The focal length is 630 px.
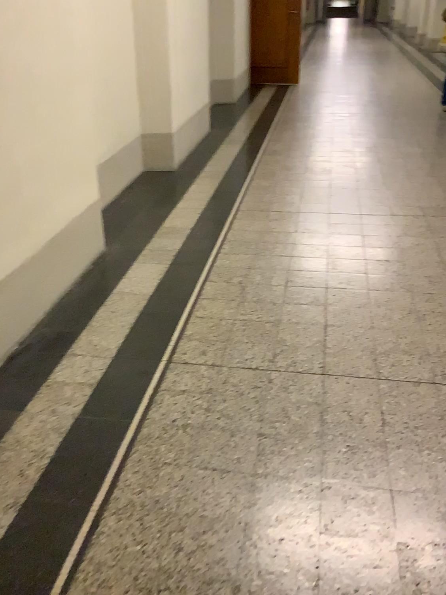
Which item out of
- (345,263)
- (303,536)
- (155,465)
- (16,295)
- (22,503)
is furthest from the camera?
(345,263)

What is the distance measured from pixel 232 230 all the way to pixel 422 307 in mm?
1387

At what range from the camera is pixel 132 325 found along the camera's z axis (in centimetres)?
278

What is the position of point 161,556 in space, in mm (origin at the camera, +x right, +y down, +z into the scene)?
(-159, 671, 1610)

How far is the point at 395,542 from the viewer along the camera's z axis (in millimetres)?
1667

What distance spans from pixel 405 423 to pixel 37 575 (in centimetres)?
126

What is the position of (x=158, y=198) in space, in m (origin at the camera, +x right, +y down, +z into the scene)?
(-0.47, -0.73, 4.62)

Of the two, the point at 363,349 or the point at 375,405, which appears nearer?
the point at 375,405

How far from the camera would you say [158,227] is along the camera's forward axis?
401 centimetres

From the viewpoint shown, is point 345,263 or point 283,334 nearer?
point 283,334

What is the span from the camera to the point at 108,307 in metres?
2.94

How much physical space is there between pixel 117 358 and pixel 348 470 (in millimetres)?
1054

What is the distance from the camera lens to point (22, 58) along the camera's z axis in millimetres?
2550

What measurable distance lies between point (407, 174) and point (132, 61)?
7.58 feet

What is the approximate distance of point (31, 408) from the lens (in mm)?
2237

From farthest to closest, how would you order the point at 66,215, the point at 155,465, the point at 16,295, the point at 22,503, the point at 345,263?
1. the point at 345,263
2. the point at 66,215
3. the point at 16,295
4. the point at 155,465
5. the point at 22,503

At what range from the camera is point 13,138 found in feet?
8.26

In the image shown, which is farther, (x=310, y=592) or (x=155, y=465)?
(x=155, y=465)

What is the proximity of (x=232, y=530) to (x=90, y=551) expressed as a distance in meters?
0.38

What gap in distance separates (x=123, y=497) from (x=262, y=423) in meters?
0.55

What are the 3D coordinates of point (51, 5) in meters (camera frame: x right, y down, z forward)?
(-0.74, -1.27, 2.76)

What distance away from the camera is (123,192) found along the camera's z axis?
482 centimetres

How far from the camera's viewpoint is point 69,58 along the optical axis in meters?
3.04
